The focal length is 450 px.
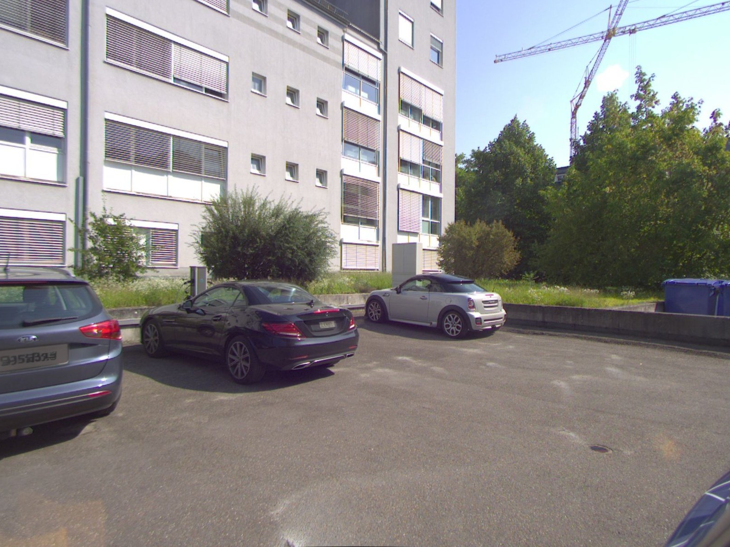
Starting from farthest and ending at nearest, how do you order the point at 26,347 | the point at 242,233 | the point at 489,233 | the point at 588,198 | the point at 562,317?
the point at 489,233 > the point at 588,198 > the point at 242,233 > the point at 562,317 > the point at 26,347

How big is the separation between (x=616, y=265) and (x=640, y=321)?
922 centimetres

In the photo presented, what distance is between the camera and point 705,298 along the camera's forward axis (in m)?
12.6

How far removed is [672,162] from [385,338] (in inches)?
576

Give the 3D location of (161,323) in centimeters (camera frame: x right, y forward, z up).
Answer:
(-325, 717, -77)

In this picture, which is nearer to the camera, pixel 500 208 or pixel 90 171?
pixel 90 171

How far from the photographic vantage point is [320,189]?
65.5ft

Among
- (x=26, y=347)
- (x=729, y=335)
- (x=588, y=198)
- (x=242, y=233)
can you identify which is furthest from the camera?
(x=588, y=198)

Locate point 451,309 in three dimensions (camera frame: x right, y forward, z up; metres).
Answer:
(1.94, 10.26, -0.78)

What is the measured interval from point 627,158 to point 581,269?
434 centimetres

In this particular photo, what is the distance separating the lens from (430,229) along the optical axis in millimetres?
26750

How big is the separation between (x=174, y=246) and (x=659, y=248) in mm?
17217

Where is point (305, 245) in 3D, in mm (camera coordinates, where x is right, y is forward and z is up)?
(-1705, 12747, 745)

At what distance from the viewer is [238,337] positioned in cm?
593

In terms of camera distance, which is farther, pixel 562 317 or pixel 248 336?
pixel 562 317

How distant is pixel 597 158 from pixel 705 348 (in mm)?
11990

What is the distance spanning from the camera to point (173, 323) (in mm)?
6955

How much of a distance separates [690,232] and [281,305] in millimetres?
16993

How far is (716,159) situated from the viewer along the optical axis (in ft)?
51.6

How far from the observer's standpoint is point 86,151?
12899mm

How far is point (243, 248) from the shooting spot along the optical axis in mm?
11974

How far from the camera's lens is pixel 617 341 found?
9.38 metres

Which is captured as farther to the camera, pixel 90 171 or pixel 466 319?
pixel 90 171
